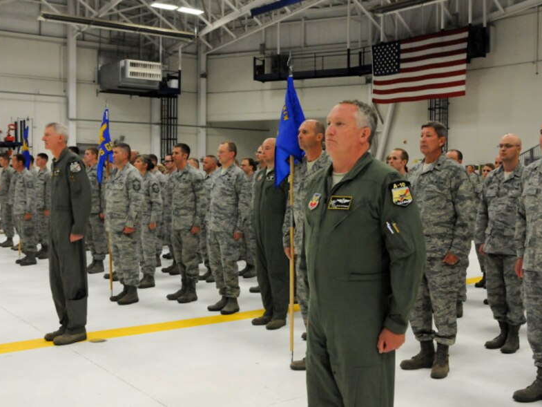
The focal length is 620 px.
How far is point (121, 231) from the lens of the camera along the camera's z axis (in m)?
6.76

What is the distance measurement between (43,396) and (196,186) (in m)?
3.47

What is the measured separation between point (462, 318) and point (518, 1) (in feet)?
38.7

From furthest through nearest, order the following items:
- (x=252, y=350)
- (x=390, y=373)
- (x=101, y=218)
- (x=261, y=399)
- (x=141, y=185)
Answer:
(x=101, y=218)
(x=141, y=185)
(x=252, y=350)
(x=261, y=399)
(x=390, y=373)

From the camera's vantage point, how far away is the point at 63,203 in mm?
5003

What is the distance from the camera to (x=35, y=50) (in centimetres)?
1867

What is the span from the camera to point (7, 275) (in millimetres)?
8544

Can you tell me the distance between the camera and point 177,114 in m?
21.1

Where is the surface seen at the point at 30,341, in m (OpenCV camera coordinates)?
(-2.00, 1.15, 5.14)

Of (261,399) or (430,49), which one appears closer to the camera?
(261,399)

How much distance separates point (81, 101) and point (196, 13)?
19.6 feet

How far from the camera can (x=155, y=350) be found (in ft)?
16.1

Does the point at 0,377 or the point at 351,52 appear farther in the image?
the point at 351,52

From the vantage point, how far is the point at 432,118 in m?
17.4

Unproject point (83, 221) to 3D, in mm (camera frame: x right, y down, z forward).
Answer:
(-1506, 144, 4953)

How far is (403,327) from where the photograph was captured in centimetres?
231

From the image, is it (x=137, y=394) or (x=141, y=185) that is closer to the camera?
(x=137, y=394)

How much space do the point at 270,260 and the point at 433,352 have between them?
1689mm

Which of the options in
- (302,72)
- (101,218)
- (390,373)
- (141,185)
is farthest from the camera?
(302,72)

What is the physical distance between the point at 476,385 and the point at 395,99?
13.6 m

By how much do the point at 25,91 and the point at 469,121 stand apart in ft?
42.1

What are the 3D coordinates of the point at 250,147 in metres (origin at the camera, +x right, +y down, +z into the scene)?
(-0.76, -2.06, 22.79)

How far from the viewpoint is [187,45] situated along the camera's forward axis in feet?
68.0
